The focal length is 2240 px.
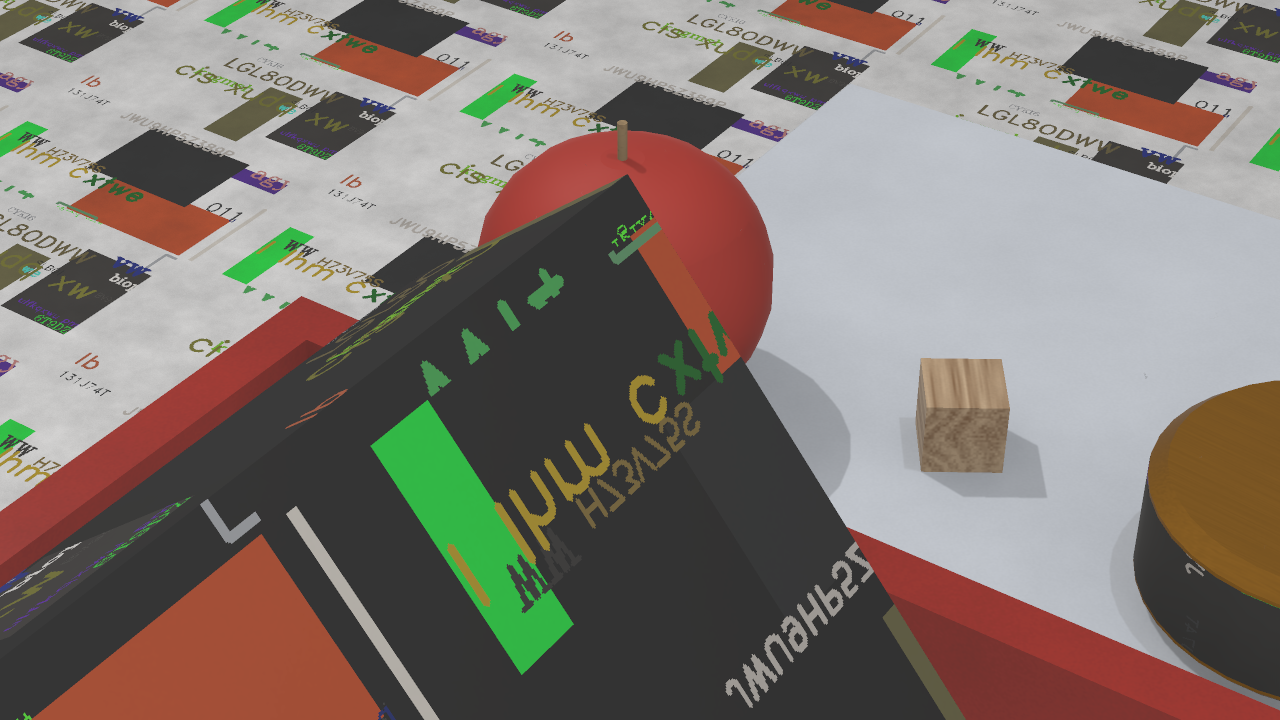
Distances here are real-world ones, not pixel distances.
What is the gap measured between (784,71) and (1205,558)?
67.36 inches

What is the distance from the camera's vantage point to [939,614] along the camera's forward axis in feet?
1.372

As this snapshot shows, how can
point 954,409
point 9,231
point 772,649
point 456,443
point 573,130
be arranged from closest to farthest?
point 456,443, point 772,649, point 954,409, point 9,231, point 573,130

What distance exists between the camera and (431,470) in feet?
0.935

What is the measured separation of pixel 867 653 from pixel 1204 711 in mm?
99

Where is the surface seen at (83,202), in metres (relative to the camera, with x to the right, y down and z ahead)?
(-0.494, -0.140, 1.992)

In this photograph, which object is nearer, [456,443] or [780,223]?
[456,443]

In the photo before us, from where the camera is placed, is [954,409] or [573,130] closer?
[954,409]

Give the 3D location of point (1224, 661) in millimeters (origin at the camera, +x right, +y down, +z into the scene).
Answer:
(131, 67, 502)

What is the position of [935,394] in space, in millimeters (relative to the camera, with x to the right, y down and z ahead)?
(74, 9, 561)

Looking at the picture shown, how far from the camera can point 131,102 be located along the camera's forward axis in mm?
2133

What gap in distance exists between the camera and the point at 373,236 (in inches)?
76.59

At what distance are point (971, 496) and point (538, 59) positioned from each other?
1677 mm

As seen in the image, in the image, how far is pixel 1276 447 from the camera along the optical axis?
521 mm

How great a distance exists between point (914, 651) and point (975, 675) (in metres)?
0.091

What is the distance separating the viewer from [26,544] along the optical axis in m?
0.435

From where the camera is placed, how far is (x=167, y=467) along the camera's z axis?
0.316 meters

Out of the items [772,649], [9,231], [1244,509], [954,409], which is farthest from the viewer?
[9,231]

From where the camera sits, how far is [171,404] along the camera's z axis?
1.544ft

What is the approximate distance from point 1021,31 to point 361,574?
2.038 m

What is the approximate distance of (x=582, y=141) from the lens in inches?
22.31

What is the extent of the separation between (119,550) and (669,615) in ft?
0.253
